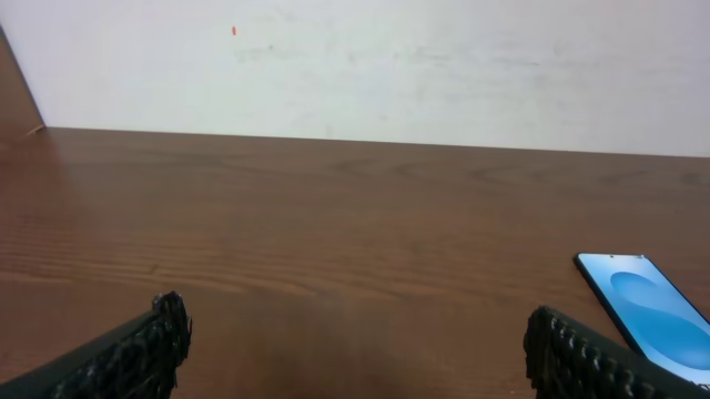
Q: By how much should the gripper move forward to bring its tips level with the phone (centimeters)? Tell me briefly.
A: The remaining forward travel before the fingers are even with the phone is 14.8 cm.
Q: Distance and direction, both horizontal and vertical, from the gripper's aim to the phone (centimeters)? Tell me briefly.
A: To face the phone head-on, the hand should translate 25.3 cm right and 15.2 cm down.
